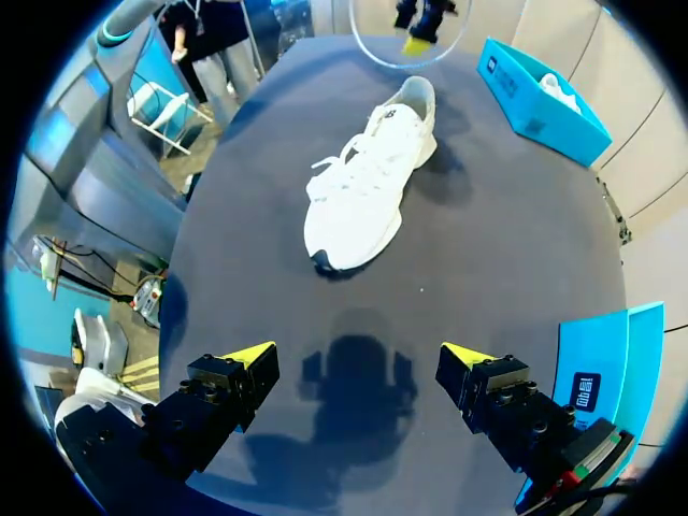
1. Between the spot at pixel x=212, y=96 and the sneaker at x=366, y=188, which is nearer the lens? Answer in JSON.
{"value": "sneaker at x=366, y=188"}
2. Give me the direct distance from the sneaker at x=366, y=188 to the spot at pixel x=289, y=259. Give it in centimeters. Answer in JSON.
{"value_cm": 13.3}
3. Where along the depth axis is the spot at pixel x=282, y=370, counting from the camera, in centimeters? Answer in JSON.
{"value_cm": 24.4}
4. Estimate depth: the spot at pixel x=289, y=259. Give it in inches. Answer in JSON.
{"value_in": 11.2}
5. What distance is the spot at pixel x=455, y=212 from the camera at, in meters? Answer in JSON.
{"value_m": 0.298}
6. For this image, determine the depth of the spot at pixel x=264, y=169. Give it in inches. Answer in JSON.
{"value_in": 12.9}
